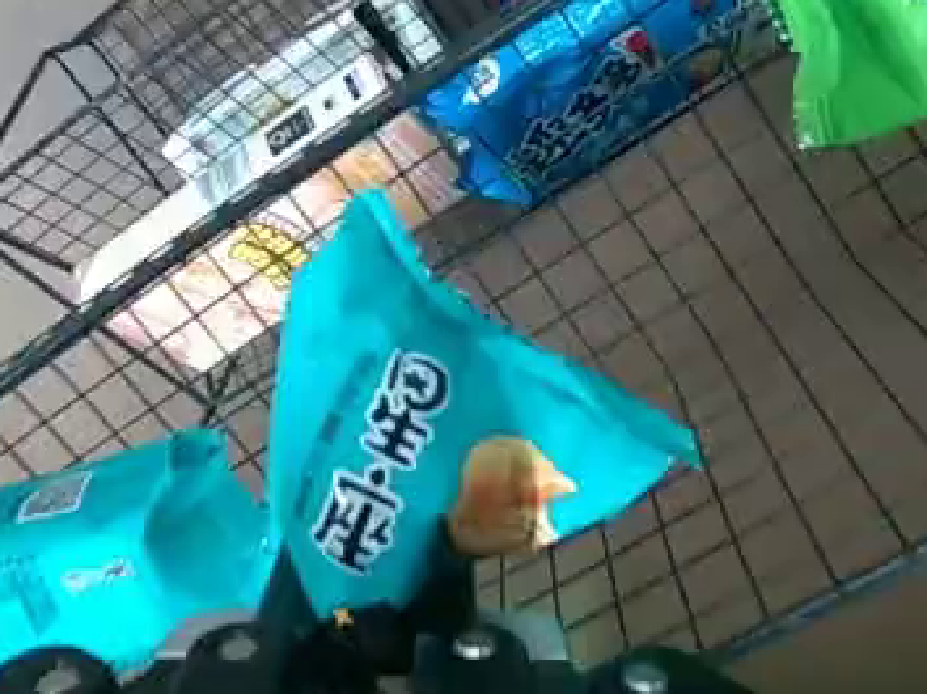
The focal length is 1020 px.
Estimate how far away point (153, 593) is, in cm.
22.3
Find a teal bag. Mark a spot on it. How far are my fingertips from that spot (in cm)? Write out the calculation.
Where the fingertips would meet: at (385, 558), depth: about 15.6 cm
Teal bag: at (422, 415), depth: about 12.7 cm
Ahead = object depth - fingertip depth = 12.7 - 15.6 = -2.9 cm
Right of the fingertips: about 0.6 cm
Down from the fingertips: about -2.8 cm
Total distance = sqrt(ahead^2 + right^2 + down^2) = sqrt((-2.9)^2 + 0.6^2 + (-2.8)^2) = 4.1 cm
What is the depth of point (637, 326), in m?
0.61
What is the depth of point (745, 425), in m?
0.63
